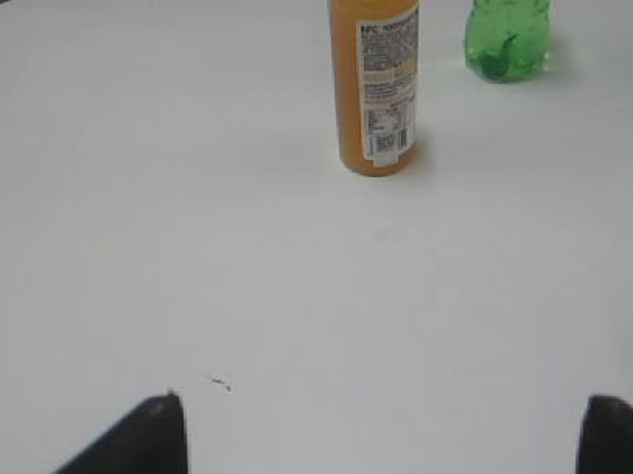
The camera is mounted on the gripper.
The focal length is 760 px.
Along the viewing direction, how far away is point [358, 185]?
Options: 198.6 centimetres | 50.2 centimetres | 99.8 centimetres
50.2 centimetres
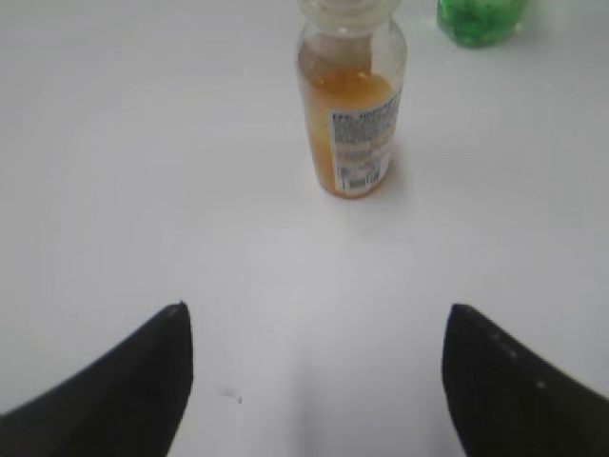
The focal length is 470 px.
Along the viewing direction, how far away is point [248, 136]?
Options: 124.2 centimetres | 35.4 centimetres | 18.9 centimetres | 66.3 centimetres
35.4 centimetres
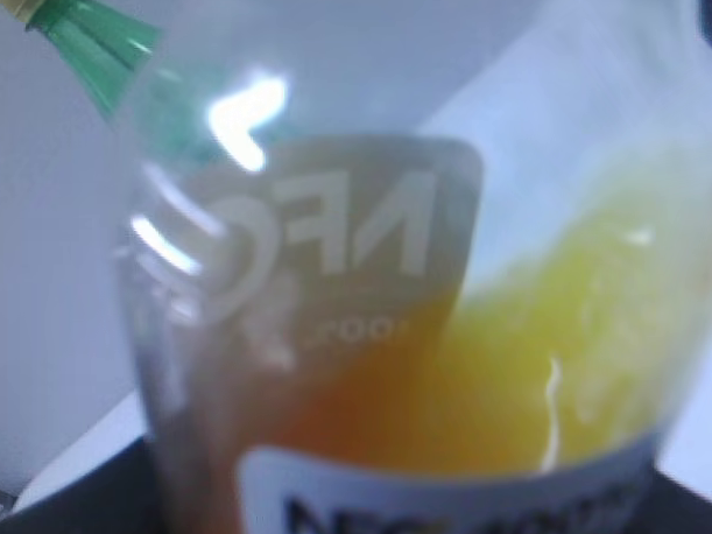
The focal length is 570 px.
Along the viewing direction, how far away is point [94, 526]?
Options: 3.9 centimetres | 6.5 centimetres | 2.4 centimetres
6.5 centimetres
